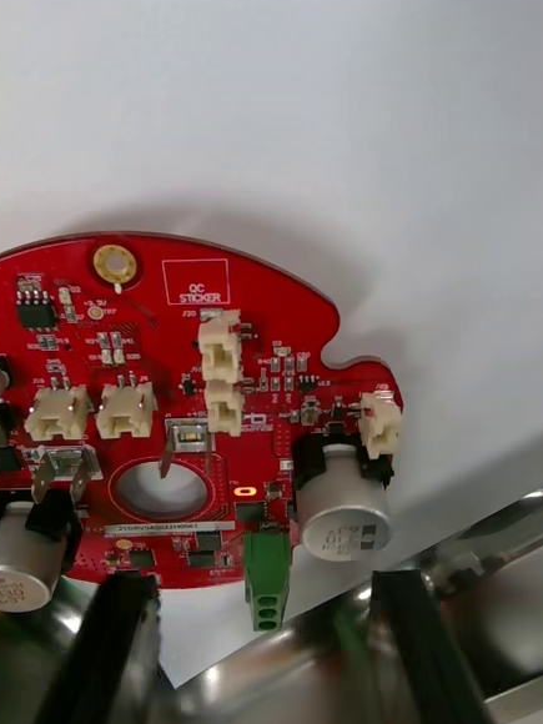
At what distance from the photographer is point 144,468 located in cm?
9.7

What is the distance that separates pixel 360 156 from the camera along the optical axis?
78mm

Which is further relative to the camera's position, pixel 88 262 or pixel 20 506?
pixel 20 506

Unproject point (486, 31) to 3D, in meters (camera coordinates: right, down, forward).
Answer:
(0.032, -0.049, 0.071)

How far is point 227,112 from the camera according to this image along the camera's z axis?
7.5cm

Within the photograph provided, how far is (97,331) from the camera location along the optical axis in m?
0.076

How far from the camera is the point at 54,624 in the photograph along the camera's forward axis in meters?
0.118

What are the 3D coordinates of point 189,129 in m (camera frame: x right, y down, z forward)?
(-0.013, -0.036, 0.076)

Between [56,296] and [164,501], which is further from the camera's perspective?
[164,501]

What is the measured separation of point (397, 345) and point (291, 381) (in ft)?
0.078

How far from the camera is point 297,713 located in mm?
113

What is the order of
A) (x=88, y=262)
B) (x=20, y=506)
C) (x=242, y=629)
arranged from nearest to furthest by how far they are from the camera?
(x=88, y=262)
(x=20, y=506)
(x=242, y=629)

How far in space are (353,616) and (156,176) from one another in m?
0.107

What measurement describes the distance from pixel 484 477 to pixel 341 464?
0.042 m

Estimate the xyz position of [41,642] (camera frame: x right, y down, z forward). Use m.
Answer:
(-0.054, 0.066, 0.114)

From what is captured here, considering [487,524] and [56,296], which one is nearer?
[56,296]

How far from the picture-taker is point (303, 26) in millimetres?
70

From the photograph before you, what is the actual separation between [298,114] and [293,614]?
4.49 inches

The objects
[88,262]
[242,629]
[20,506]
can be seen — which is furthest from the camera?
[242,629]

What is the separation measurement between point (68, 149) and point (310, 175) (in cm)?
3.9

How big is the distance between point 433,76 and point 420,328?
0.136 feet

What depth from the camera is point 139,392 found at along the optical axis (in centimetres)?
8.0

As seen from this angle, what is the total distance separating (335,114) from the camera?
2.97 inches
